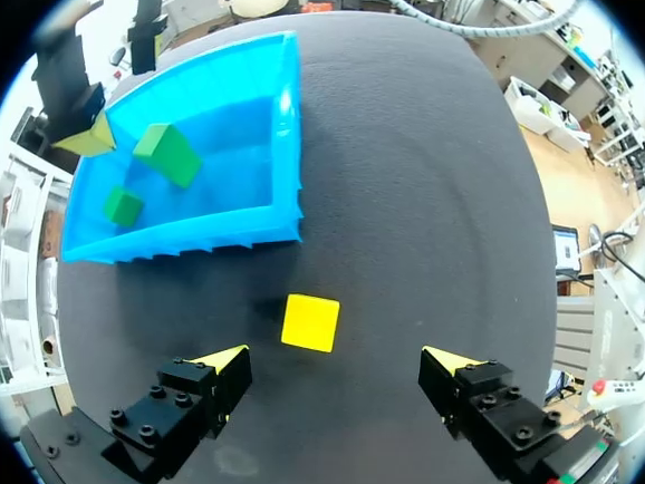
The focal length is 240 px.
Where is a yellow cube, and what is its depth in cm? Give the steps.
Location: (313, 316)
Opposite edges: (285, 318), (335, 327)
Span in pixels = sqrt((335 - 285)^2 + (327 - 318)^2) = 51 px
Actual span ≈ 3.0 cm
Distance from the camera = focal length * actual span / span in pixels = 240 * 3.0 / 51 = 14.1 cm
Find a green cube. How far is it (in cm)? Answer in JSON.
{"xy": [163, 148], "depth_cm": 11.9}
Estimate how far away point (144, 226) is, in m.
0.167
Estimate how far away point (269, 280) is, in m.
0.167
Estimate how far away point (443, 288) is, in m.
0.164
